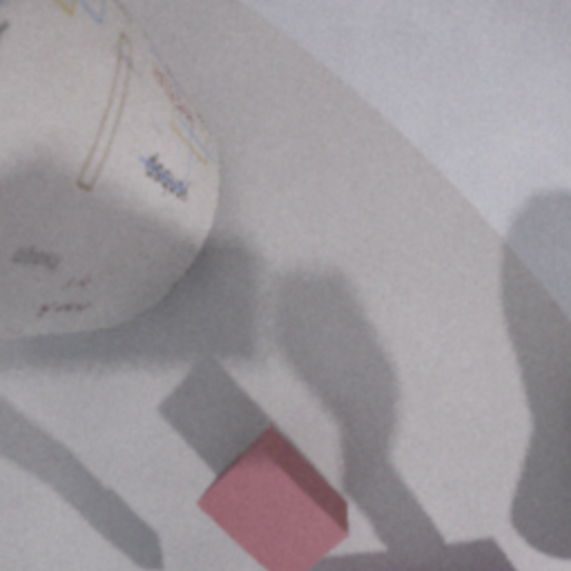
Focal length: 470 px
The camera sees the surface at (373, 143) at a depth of 0.12 m.
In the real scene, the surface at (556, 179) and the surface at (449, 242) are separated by 0.04 m, point to point.
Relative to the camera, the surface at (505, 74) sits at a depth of 0.12 m.
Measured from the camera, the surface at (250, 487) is 0.10 m away.
